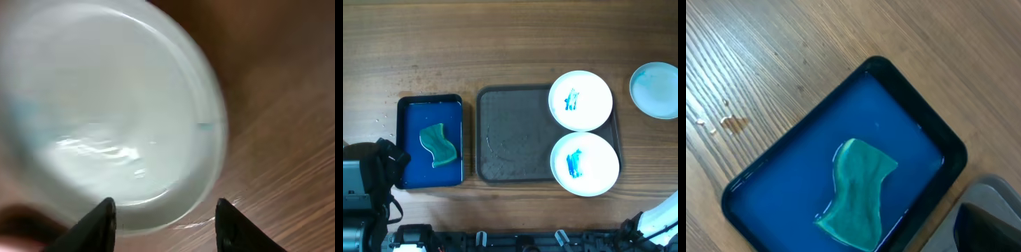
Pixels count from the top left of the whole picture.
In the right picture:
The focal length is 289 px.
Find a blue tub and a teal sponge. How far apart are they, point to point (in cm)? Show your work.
Blue tub: at (927, 122), depth ≈ 39.1 cm
Teal sponge: at (858, 191), depth ≈ 33.2 cm
Offset in the image plane ≈ 13.1 cm
Depth offset = 39.1 - 33.2 = 5.9 cm
Total distance = √(offset in the image plane² + depth offset²) = √(13.1² + 5.9²) = 14.4 cm
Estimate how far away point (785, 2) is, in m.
0.403
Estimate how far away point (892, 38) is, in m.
0.437
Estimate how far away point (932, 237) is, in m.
0.372
